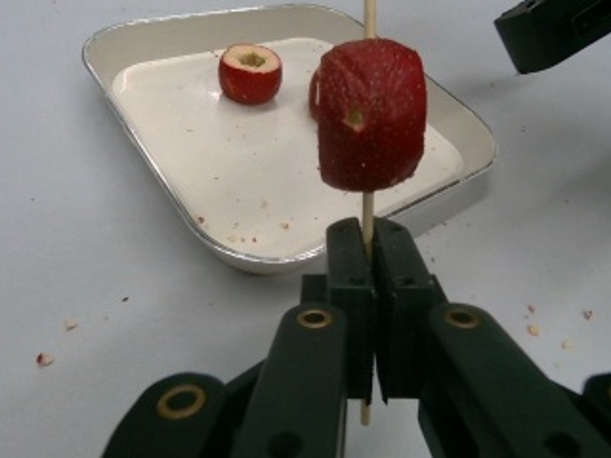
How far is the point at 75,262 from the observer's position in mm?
134

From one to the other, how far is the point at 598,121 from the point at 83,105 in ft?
0.991

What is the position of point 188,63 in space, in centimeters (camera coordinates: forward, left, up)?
(21.0, 5.9, 8.4)

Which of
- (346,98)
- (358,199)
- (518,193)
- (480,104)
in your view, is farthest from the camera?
(480,104)

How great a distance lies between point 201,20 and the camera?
211 millimetres

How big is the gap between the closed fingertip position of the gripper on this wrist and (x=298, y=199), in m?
0.059

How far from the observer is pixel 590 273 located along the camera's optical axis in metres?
0.174

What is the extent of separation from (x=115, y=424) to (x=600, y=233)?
21.4 centimetres

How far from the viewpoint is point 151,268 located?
0.138m

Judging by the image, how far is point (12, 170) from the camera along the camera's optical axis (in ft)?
0.501

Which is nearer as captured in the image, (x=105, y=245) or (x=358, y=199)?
(x=105, y=245)

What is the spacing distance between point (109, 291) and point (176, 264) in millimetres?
22

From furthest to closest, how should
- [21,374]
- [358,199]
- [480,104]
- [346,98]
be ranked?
1. [480,104]
2. [358,199]
3. [21,374]
4. [346,98]

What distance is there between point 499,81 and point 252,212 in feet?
0.693

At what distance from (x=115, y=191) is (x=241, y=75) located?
7.4cm

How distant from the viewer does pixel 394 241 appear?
87 mm

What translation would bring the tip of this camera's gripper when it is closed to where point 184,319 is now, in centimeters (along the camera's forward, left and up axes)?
(1.7, 5.2, -2.2)

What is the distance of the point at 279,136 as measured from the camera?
0.187 m

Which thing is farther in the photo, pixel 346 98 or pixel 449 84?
pixel 449 84

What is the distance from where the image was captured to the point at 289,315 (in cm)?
7.0

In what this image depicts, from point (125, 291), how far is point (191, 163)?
59mm

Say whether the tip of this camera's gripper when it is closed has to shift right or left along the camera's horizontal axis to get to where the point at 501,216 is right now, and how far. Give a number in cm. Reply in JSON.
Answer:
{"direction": "right", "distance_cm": 7.5}

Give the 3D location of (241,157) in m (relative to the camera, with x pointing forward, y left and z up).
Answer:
(0.174, 0.027, 0.030)

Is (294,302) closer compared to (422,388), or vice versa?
(422,388)

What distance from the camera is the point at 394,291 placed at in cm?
7.2

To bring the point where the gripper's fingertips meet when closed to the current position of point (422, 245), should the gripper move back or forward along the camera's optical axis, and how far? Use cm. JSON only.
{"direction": "forward", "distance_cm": 5.4}

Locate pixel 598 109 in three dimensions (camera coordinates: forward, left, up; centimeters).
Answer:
(27.4, -20.1, 8.2)
